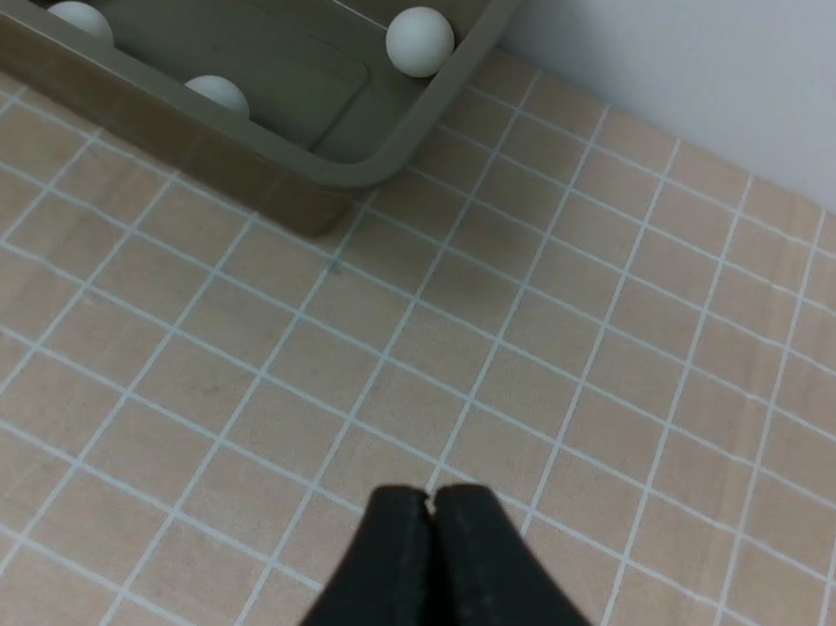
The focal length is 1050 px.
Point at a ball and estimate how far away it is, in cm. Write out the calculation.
Position in the image: (417, 38)
Opposite edges: (395, 66), (443, 17)
Size in the image = √((443 − 395)² + (66 − 17)²) = 69 px
Actual size ≈ 3.8 cm
Distance from the camera = focal length × actual size ÷ size in the image = 1050 × 3.8 ÷ 69 = 57.8 cm
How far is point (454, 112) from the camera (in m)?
0.617
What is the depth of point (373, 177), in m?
0.461
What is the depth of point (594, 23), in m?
0.617
